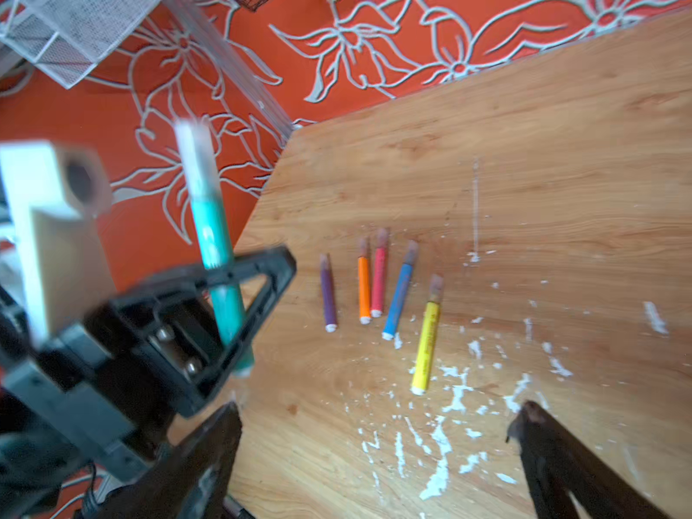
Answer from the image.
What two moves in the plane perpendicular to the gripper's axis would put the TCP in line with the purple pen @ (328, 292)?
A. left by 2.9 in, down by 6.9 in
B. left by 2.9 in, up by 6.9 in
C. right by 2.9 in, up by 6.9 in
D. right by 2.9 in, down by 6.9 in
A
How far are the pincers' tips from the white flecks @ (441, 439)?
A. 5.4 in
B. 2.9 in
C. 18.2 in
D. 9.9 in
D
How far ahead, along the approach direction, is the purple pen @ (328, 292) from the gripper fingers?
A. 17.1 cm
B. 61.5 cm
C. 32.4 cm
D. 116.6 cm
C
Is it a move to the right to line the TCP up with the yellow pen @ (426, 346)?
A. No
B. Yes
B
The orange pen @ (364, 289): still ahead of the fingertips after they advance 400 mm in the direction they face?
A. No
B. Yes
A
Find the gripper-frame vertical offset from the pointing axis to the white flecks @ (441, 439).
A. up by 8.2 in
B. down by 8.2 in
B
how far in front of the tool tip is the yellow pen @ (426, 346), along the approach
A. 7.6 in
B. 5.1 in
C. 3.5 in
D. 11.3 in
A
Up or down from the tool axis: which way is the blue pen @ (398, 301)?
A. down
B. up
A
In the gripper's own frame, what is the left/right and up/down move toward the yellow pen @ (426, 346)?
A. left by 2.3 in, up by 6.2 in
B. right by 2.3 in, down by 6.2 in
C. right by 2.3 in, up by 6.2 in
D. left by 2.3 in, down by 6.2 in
B
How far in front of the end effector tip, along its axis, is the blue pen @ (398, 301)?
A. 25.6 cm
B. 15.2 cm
A
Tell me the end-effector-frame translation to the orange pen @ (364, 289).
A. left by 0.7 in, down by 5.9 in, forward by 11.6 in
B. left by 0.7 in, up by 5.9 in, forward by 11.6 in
A
